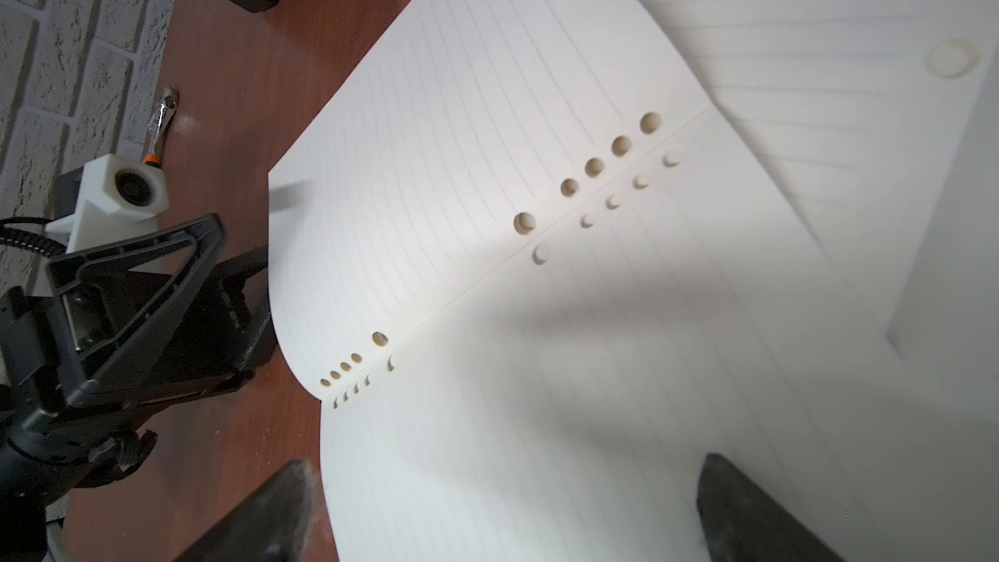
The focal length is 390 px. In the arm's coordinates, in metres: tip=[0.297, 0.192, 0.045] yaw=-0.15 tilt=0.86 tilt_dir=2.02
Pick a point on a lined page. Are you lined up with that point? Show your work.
Lined page: at (808, 16)
Going straight down, the gripper lands at: (554, 459)
Gap right in the image ≈ 0.074 m
Gap up in the image ≈ 0.106 m
Image right, in the arm's axes = (cos(yaw), sin(yaw)) = (cos(-0.15), sin(-0.15)) = (0.989, -0.149)
Image up, in the arm's axes = (-sin(yaw), cos(yaw)) = (0.149, 0.989)
Move = gap right × image right + gap up × image up = 0.074 × (0.989, -0.149) + 0.106 × (0.149, 0.989) = (0.089, 0.094) m
New position = tip + move = (0.297, 0.192) + (0.089, 0.094) = (0.386, 0.286) m
Distance to move = √(0.089² + 0.094²) = 0.129 m
Lined up (within 0.02 m)? 0.129 ≥ 0.02, so no
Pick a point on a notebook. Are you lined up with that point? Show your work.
Notebook: at (562, 303)
Going straight down, the gripper lands at: (554, 459)
Gap right in the image ≈ 0.005 m
Gap up in the image ≈ 0.042 m
Image right, in the arm's axes = (cos(yaw), sin(yaw)) = (cos(-0.15), sin(-0.15)) = (0.989, -0.149)
Image up, in the arm's axes = (-sin(yaw), cos(yaw)) = (0.149, 0.989)
Move = gap right × image right + gap up × image up = 0.005 × (0.989, -0.149) + 0.042 × (0.149, 0.989) = (0.011, 0.041) m
New position = tip + move = (0.297, 0.192) + (0.011, 0.041) = (0.308, 0.233) m
Distance to move = √(0.011² + 0.041²) = 0.042 m
Lined up (within 0.02 m)? 0.042 ≥ 0.02, so no
